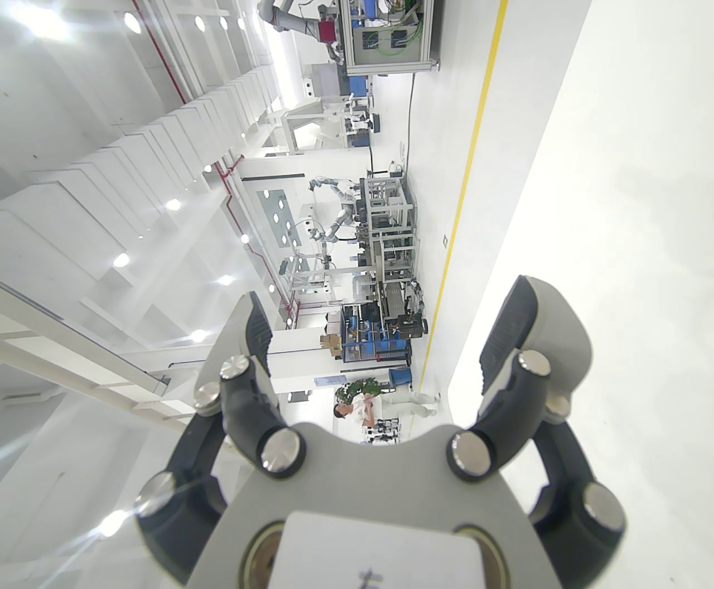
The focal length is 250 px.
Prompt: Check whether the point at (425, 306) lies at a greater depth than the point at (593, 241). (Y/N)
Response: Y

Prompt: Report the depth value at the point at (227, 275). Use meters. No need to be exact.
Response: Roughly 5.7 m

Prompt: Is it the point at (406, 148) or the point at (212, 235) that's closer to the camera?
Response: The point at (406, 148)

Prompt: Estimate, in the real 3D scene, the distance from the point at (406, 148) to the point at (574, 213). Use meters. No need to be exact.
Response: Roughly 4.2 m

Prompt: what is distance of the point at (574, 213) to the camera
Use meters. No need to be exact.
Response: Roughly 0.3 m

